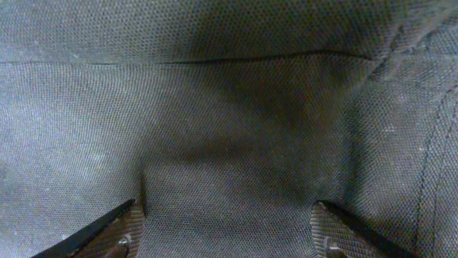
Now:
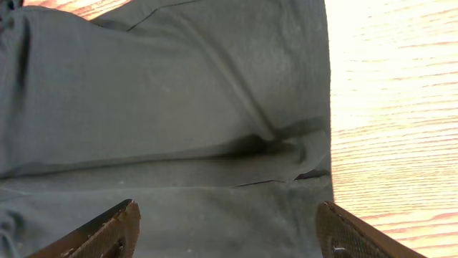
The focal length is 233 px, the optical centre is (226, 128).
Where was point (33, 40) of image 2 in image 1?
out of view
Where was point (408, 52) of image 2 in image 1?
out of view
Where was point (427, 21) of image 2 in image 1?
out of view
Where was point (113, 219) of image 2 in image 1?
on the gripper
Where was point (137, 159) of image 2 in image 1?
out of view
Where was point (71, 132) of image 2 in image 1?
out of view
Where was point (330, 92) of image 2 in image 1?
out of view
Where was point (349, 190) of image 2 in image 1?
out of view
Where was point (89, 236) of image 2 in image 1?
on the gripper
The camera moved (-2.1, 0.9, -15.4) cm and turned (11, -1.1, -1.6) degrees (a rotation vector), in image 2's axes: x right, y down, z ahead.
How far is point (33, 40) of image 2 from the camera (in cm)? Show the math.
Same point in image 1: out of view, so can't triangulate
Depth by eye ≈ 26.7 cm
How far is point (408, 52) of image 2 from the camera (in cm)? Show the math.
Same point in image 1: out of view, so can't triangulate
Depth by eye ≈ 21.2 cm
